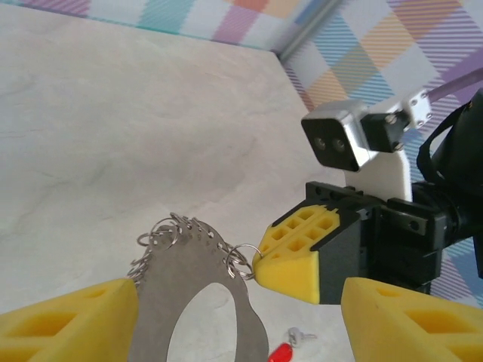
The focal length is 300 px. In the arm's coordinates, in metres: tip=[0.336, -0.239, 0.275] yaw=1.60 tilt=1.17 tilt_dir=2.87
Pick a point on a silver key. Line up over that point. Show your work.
Silver key: at (297, 337)
Where the gripper would land: (75, 359)
Offset right in the picture ≈ 0.274 m
Offset up in the picture ≈ 0.038 m
Picture right, in the arm's axes = (cos(yaw), sin(yaw)) = (cos(1.60), sin(1.60)) = (-0.029, 1.000)
Picture up, in the arm's axes = (-sin(yaw), cos(yaw)) = (-1.000, -0.029)
Move = offset right × picture right + offset up × picture up = 0.274 × (-0.029, 1.000) + 0.038 × (-1.000, -0.029) = (-0.046, 0.273) m
New position = tip + move = (0.336, -0.239) + (-0.046, 0.273) = (0.290, 0.034) m
Length of the move = √((-0.046)² + 0.273²) = 0.277 m
Lined up to begin with (within 0.02 m)? 0.277 ≥ 0.02, so no
